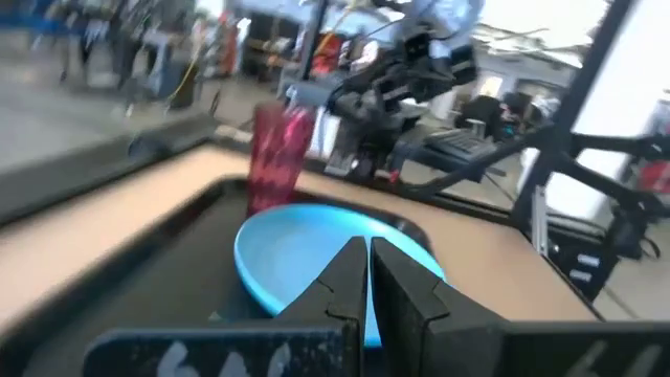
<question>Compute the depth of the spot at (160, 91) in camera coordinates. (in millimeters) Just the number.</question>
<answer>4285</answer>
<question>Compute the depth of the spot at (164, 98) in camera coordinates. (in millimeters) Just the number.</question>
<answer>4334</answer>
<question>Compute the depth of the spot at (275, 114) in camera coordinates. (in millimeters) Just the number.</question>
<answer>470</answer>
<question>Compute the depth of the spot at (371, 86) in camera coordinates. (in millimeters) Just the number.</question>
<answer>689</answer>
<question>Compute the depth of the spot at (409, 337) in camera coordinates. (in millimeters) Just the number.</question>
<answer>65</answer>
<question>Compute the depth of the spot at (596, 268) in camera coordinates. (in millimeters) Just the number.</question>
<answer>809</answer>
